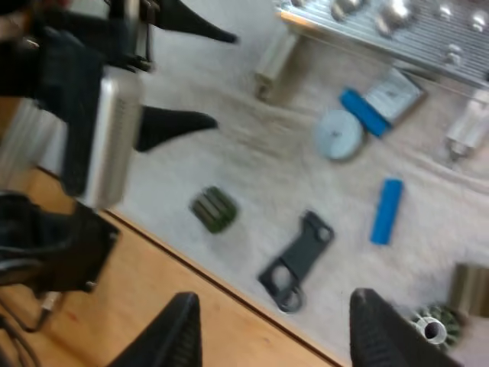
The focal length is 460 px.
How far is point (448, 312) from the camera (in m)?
0.384
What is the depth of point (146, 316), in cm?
56.8
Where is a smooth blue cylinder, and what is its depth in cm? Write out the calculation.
Position in the image: (393, 189)
Edge pixels: (378, 244), (395, 179)
Span in the image = sqrt((395 - 378)^2 + (244 - 179)^2) = 67 px
Actual span: about 6.4 cm
Distance from the camera = focal length * actual span / span in the image = 460 * 6.4 / 67 = 43.9 cm
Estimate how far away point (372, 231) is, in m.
0.450
